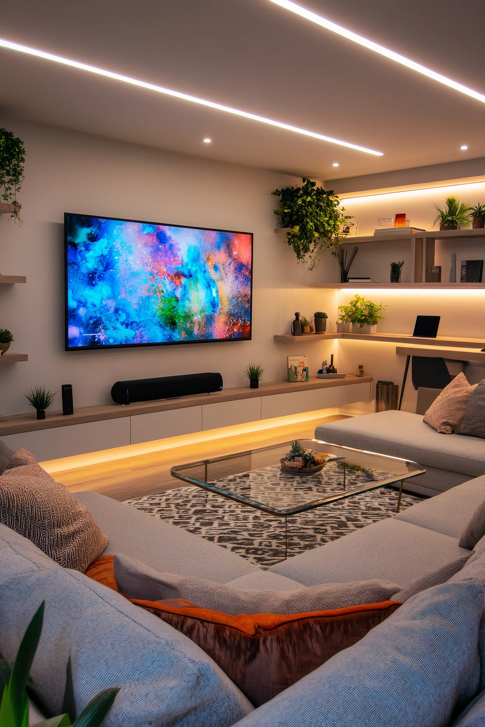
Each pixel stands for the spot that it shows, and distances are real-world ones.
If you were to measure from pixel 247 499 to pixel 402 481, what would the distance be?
96 centimetres

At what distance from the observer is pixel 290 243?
234 inches

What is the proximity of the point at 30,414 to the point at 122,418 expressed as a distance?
659mm

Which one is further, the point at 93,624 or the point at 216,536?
the point at 216,536

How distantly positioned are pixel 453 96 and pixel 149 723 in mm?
3758

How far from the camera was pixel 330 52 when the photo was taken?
2938 mm

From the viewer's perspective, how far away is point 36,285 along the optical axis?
429cm

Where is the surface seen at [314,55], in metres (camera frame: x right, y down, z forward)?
(0.36, -1.57, 2.97)

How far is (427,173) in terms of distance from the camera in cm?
554

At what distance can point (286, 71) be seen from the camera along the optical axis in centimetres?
319

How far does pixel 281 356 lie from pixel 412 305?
149 centimetres

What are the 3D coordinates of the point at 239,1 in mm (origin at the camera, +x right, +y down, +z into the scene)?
(-13, -1505, 2430)

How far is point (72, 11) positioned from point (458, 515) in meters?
2.73

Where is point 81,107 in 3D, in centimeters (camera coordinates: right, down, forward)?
(-105, -167, 382)

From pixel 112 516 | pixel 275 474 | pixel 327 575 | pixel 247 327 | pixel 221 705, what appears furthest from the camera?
pixel 247 327

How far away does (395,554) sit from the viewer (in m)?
2.13

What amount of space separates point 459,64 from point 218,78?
51.1 inches

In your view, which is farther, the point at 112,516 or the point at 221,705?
the point at 112,516

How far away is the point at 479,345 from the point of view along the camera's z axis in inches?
205

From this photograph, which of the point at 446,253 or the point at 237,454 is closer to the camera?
the point at 237,454

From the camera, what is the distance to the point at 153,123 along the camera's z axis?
13.5ft

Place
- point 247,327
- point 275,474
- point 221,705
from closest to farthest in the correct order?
1. point 221,705
2. point 275,474
3. point 247,327

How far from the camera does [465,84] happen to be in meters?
3.39
